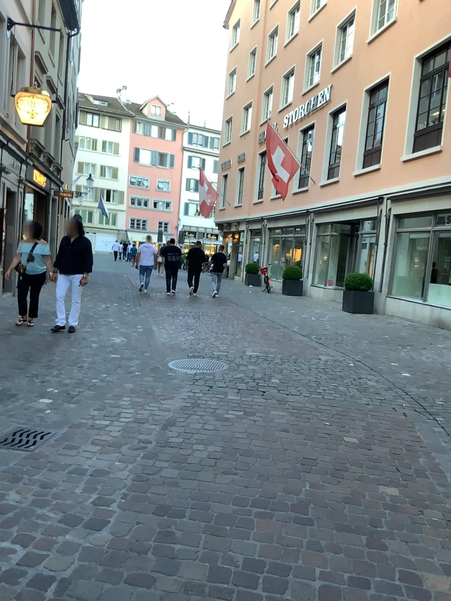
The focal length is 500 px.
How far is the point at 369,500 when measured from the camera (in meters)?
2.72

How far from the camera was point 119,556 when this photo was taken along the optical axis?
2.04 meters

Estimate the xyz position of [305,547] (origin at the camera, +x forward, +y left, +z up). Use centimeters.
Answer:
(220, -36, -111)

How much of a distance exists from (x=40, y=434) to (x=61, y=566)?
4.71ft

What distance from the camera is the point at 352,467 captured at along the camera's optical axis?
3.15 meters

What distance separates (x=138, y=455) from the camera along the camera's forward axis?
3051 mm

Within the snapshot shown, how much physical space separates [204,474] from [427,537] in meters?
1.19

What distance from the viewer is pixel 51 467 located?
2795 millimetres

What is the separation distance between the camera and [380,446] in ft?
11.8

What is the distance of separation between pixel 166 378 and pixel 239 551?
2895 millimetres

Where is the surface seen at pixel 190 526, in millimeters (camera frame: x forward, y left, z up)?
(2297, 157, -1063)

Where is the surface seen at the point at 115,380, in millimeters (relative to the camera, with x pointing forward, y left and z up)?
(4707, 1028, -812)

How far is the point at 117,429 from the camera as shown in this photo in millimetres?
3467

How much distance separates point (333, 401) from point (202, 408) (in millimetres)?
1292

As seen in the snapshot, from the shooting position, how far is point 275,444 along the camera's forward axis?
343 cm

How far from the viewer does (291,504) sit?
8.46 ft
